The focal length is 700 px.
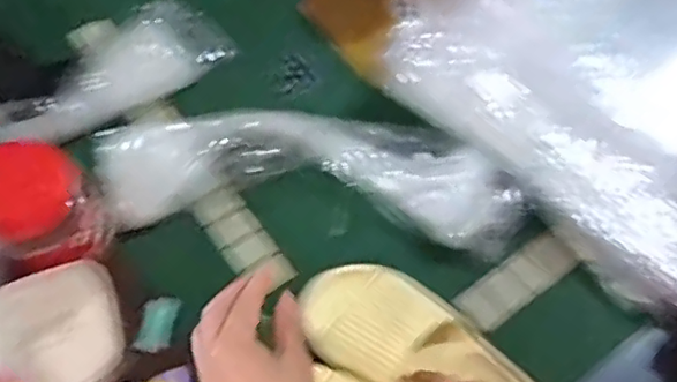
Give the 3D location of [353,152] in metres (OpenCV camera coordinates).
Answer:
(0.014, -0.039, 0.701)

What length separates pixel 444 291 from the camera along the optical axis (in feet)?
2.318

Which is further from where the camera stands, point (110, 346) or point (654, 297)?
point (654, 297)

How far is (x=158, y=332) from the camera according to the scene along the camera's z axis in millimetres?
644

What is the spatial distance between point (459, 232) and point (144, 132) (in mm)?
331

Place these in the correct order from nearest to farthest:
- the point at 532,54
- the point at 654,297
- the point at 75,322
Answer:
the point at 75,322 < the point at 654,297 < the point at 532,54

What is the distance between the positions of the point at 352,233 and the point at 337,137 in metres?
0.098

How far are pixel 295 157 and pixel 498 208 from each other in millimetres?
204

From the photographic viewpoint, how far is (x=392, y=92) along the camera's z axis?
0.726m

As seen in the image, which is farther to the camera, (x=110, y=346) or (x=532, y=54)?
(x=532, y=54)

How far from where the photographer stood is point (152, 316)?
0.648 meters

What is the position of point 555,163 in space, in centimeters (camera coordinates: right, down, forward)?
(20.4, -2.7, 66.9)

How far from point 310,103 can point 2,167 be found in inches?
13.44

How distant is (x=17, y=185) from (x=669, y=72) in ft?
2.145

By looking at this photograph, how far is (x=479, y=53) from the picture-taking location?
0.707 m

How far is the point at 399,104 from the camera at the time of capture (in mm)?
726

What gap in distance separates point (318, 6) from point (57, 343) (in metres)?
0.489

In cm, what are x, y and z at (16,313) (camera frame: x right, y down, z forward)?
(-27.2, 10.3, 57.8)

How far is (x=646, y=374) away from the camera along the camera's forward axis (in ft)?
2.096

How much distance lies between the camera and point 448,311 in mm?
631

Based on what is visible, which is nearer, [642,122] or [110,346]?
[110,346]

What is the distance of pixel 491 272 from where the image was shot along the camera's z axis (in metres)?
0.699

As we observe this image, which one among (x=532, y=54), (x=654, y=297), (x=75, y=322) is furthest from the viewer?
(x=532, y=54)
